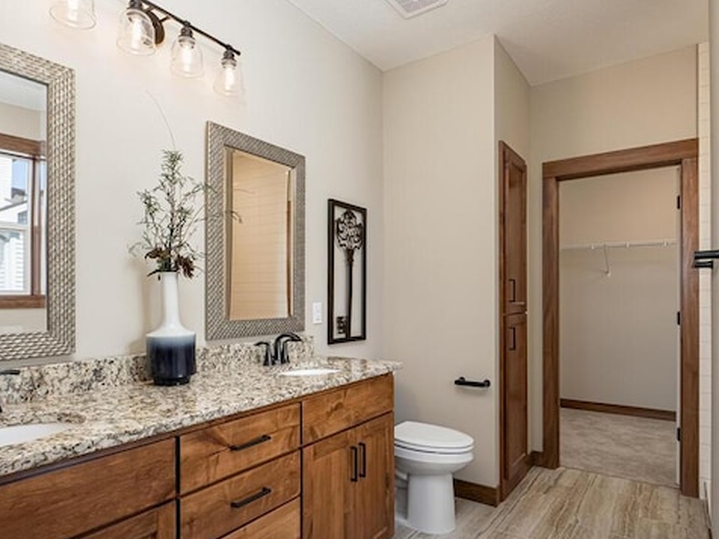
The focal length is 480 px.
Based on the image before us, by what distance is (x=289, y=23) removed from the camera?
8.30 ft

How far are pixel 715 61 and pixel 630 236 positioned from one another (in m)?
3.05

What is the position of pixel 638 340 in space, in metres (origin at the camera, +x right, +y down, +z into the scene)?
(2.78, 0.71, 4.74)

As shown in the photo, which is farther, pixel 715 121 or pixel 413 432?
pixel 413 432

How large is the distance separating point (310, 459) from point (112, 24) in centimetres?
172

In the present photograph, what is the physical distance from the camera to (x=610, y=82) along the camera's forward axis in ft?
10.9

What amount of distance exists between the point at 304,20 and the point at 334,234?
1.17 metres

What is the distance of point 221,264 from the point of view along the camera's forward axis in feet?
6.80

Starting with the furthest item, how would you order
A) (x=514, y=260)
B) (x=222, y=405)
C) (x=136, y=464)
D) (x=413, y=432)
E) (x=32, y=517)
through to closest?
(x=514, y=260), (x=413, y=432), (x=222, y=405), (x=136, y=464), (x=32, y=517)

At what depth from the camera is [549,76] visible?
3488 millimetres

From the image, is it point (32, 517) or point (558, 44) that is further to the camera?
point (558, 44)

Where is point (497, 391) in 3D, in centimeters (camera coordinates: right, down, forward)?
(82, 73, 280)

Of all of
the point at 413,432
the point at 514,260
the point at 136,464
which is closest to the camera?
the point at 136,464

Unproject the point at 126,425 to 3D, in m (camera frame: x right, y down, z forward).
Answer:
(-0.58, 0.38, 1.16)

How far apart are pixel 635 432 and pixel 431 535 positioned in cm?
272

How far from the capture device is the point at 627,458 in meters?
3.53

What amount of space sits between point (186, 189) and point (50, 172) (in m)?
0.51

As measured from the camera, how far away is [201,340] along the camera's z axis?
1.98 m

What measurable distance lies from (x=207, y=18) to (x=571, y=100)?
2.58 meters

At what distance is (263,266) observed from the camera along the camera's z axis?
7.53 ft

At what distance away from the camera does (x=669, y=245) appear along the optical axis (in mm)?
4595

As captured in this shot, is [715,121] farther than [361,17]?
No

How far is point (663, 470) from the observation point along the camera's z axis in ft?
10.8
